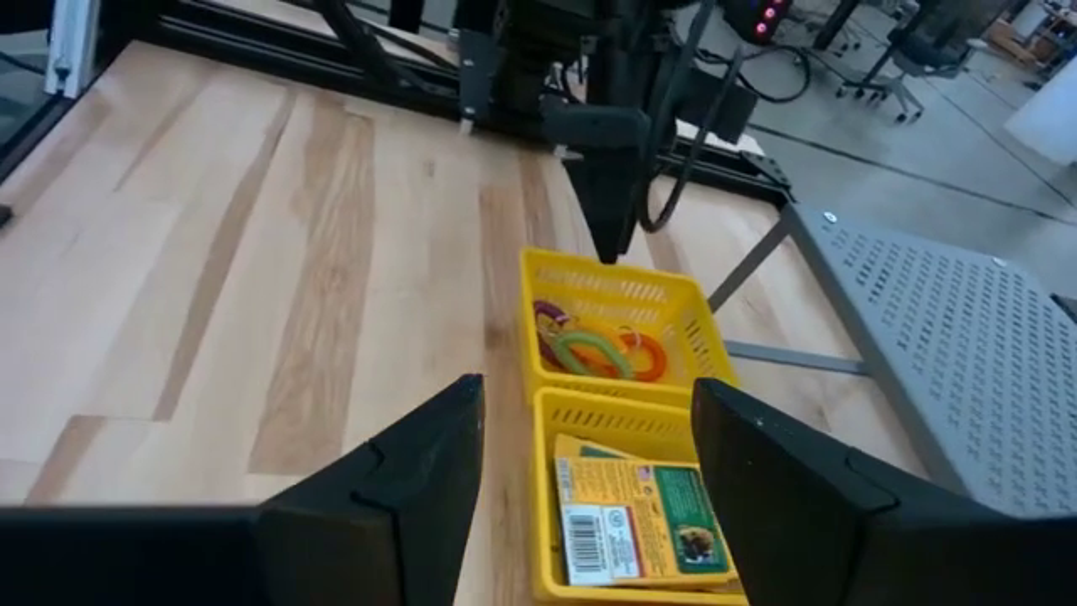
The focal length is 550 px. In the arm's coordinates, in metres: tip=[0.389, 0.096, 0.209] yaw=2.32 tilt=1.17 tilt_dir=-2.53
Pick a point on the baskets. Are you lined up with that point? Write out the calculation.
Baskets: at (615, 337)
Spot straight below the gripper: below the image
Offset right in the image ~ 0.113 m
Offset up in the image ~ 0.212 m
Image right, in the arm's axes = (cos(yaw), sin(yaw)) = (cos(2.32), sin(2.32)) = (-0.681, 0.732)
Image up, in the arm's axes = (-sin(yaw), cos(yaw)) = (-0.732, -0.681)
Move = offset right * image right + offset up * image up = 0.113 * (-0.681, 0.732) + 0.212 * (-0.732, -0.681) = (-0.232, -0.062) m
Target = tip + move = (0.389, 0.096) + (-0.232, -0.062) = (0.157, 0.034) m
Length of the move = sqrt((-0.232)**2 + (-0.062)**2) = 0.240 m
Lined up (within 0.02 m)? 0.240 >= 0.02, so no
